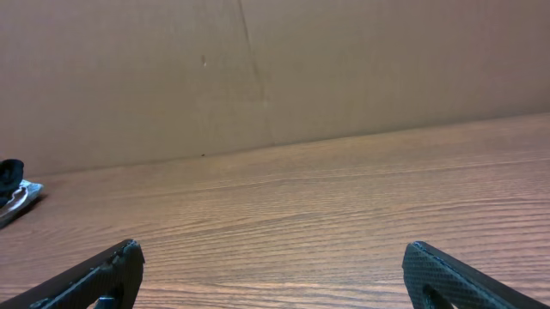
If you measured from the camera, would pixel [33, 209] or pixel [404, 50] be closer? That's pixel [404, 50].
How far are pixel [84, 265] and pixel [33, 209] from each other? 75.3 cm
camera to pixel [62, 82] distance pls Pixel [62, 82] sits about 64.5 cm away.
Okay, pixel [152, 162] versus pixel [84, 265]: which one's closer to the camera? Looks like pixel [84, 265].
